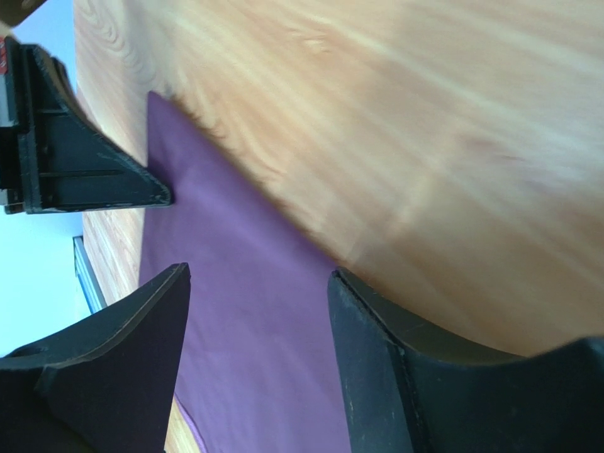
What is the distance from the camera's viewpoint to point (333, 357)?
17.3cm

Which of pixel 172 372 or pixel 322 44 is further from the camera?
pixel 322 44

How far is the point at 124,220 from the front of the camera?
0.392m

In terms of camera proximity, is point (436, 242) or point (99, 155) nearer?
point (436, 242)

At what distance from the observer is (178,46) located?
23.2 cm

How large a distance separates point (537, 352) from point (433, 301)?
1.18 inches

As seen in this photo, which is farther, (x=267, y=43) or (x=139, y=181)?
(x=139, y=181)

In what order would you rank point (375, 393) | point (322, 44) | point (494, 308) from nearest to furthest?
point (375, 393) → point (494, 308) → point (322, 44)

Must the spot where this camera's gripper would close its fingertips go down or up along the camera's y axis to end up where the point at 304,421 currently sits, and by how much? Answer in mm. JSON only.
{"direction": "down", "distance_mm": 78}

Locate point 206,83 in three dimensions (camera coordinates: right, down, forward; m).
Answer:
(-0.052, -0.078, 0.215)

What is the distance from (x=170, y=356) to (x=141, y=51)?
0.802ft

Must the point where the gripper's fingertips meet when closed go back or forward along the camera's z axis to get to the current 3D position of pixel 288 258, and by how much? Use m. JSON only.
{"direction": "forward", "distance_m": 0.036}

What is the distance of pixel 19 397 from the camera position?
4.6 centimetres

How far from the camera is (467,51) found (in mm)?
108

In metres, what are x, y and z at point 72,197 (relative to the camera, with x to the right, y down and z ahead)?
(-0.148, -0.019, 0.247)

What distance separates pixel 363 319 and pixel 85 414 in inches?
2.44

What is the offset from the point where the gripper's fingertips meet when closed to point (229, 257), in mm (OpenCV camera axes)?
(-25, 1, 81)

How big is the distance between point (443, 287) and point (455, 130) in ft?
0.150

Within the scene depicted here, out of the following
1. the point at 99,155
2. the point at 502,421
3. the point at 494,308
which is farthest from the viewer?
the point at 99,155

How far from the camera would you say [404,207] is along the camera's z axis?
0.131 meters

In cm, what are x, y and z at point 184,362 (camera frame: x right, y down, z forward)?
(-9.9, 11.4, 32.9)

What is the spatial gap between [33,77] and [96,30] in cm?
16.6

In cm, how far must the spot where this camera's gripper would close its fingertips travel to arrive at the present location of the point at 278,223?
4.1

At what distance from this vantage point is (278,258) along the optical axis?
190 mm

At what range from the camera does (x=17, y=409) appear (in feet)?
0.158

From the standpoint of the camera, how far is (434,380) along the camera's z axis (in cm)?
5.9

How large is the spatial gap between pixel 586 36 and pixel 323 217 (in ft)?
0.312
